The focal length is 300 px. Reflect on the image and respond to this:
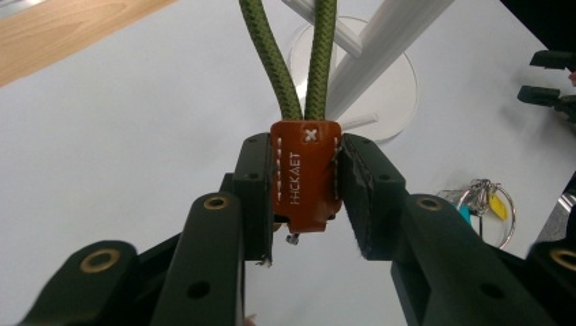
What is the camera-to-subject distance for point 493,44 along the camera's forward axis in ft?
1.484

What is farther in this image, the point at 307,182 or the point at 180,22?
the point at 180,22

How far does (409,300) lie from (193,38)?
0.332 metres

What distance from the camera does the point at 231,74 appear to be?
32.3 cm

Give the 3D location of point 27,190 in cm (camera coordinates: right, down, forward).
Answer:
(-21.8, 2.3, 24.5)

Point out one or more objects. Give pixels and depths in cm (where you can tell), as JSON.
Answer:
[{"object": "rope", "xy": [319, 63]}, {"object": "post", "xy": [386, 46], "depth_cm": 13.1}]

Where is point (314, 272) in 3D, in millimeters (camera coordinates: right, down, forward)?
(26, 107, 290)

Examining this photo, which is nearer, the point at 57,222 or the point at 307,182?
the point at 307,182

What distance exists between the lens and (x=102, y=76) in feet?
0.936

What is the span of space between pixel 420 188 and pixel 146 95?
1.043 feet

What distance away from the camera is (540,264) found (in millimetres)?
60

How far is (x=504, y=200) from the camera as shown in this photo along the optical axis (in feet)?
1.237

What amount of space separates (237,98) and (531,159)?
1.353ft

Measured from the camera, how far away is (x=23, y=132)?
0.255 meters

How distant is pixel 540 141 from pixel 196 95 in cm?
47.7

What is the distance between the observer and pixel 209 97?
1.015ft

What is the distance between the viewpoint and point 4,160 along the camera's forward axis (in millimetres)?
246
